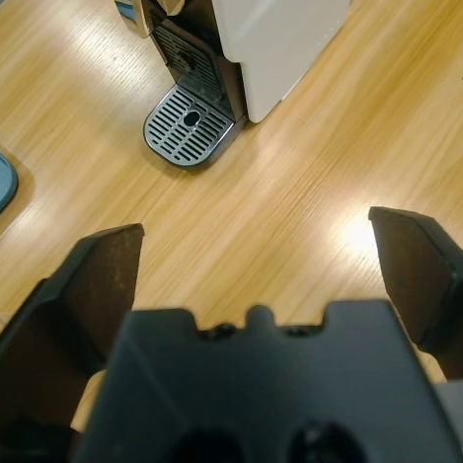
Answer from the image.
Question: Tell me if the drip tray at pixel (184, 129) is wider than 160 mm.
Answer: No.

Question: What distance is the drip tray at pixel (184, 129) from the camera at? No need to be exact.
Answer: ~311 mm.

